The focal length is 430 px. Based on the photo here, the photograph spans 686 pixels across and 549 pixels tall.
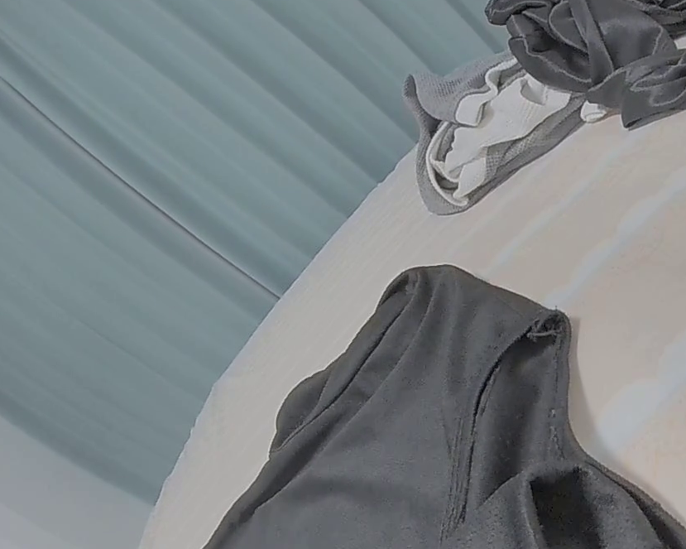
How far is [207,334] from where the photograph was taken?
187.9 centimetres

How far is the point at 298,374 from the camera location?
0.513 m

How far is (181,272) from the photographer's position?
5.865ft

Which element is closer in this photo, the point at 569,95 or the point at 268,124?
the point at 569,95

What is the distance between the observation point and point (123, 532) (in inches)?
79.49

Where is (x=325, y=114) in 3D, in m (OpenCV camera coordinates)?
(-0.080, -0.559, 1.560)

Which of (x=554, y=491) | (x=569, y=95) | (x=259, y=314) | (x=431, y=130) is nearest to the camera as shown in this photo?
(x=554, y=491)

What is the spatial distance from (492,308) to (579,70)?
20.4cm

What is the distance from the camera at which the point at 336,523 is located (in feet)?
0.657

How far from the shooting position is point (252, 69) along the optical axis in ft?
5.003

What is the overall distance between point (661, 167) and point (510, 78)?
0.632 ft

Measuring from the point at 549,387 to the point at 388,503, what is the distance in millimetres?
91

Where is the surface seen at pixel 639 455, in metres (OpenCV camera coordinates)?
(0.079, 0.048, 0.090)

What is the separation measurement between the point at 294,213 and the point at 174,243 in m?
0.490

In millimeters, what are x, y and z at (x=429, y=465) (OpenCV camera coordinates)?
(33, 79, 166)

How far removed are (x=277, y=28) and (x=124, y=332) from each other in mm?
1325

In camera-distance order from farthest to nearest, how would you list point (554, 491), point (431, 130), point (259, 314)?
point (259, 314) → point (431, 130) → point (554, 491)

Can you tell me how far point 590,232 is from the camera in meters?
0.186

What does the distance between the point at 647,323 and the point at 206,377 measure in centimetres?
201.7

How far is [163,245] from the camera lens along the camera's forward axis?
1.753 meters

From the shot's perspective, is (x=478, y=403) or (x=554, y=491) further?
(x=478, y=403)

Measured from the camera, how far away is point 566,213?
0.220 metres

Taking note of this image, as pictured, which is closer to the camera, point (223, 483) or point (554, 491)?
point (554, 491)
